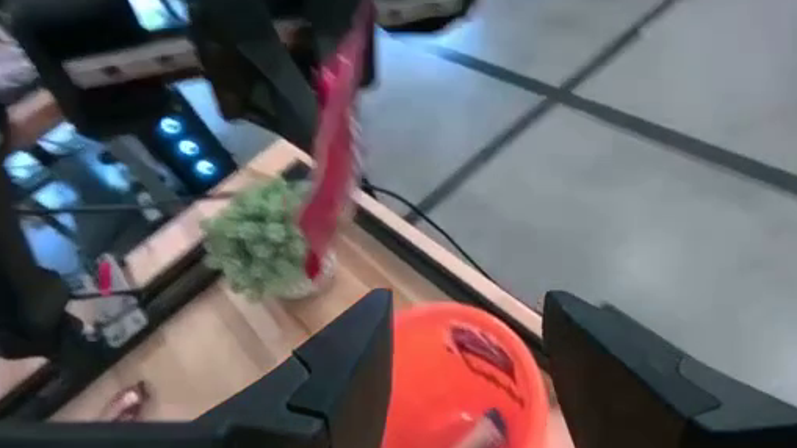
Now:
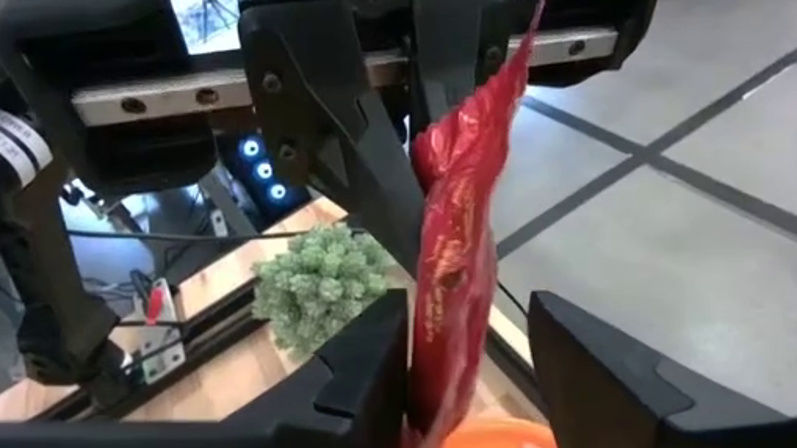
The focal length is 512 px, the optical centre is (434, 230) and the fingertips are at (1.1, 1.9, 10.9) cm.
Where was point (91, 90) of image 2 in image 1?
[80, 62]
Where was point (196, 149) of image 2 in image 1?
[156, 101]
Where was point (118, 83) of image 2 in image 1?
[98, 56]
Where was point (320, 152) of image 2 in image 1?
[251, 94]
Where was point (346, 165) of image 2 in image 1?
[271, 100]
